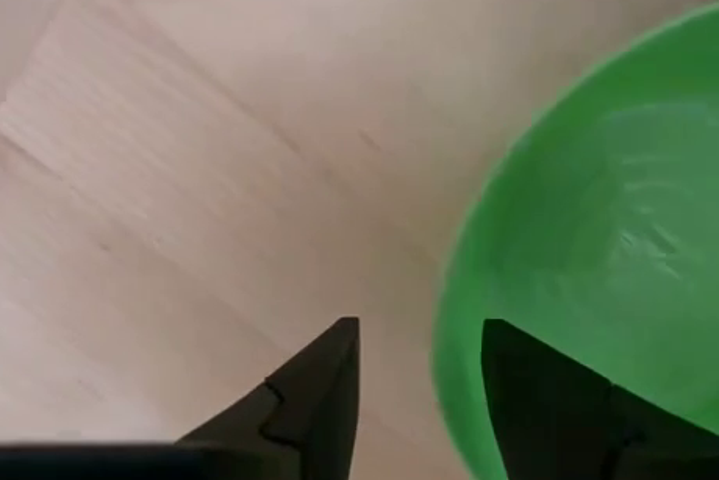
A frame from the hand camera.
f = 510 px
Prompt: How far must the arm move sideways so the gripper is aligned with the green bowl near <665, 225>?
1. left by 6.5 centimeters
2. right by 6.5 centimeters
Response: 2

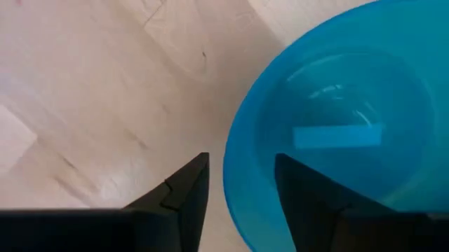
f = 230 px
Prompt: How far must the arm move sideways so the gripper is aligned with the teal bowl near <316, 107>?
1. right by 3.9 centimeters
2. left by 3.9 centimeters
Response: 1

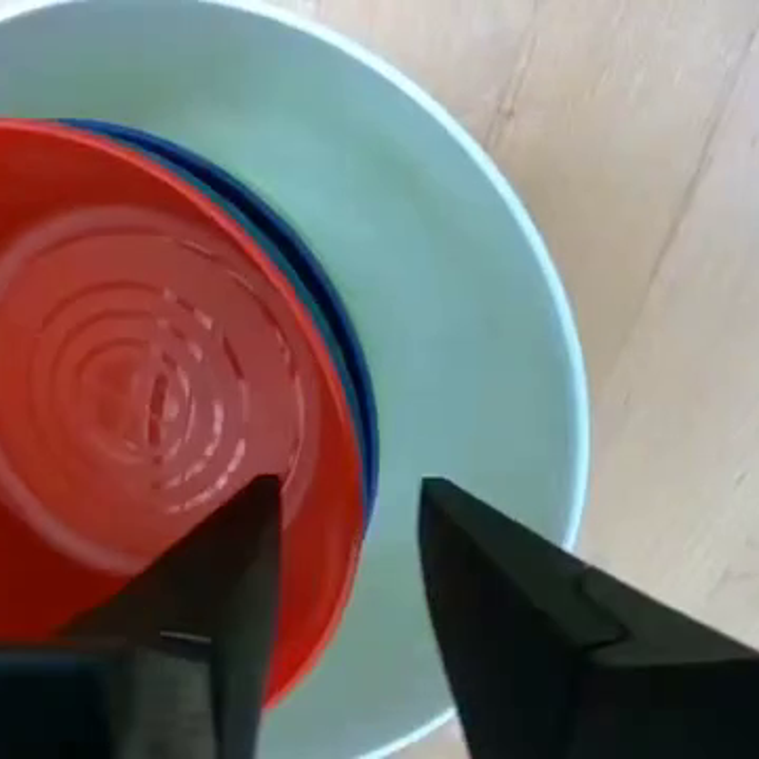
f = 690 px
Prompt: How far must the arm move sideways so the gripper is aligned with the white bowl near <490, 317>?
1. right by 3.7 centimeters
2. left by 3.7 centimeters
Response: 1

